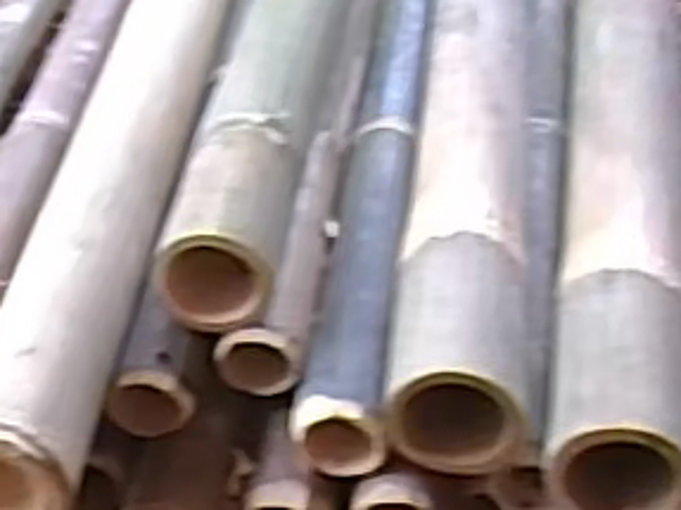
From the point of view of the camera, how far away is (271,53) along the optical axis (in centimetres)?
95.5

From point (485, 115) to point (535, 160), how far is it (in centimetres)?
7.0

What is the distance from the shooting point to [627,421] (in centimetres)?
72.6

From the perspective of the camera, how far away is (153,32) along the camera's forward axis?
1019 millimetres

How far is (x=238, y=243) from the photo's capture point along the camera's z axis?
799 mm

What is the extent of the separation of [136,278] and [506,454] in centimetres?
24.6

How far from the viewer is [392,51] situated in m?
1.129

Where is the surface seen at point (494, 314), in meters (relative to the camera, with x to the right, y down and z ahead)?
(0.090, 0.035, 0.800)

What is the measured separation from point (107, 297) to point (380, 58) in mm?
413

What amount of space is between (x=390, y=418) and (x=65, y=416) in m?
0.189

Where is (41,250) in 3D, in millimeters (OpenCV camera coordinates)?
(-189, -3, 828)

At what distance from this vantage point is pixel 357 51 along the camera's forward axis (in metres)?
1.113

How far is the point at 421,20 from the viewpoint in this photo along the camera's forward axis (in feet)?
3.810

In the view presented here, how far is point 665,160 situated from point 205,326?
0.347m

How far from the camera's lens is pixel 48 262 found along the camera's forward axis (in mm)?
813

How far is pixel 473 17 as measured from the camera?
105.0 cm

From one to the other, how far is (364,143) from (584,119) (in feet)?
0.533

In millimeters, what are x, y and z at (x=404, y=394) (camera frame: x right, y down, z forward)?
(36, 80, 777)
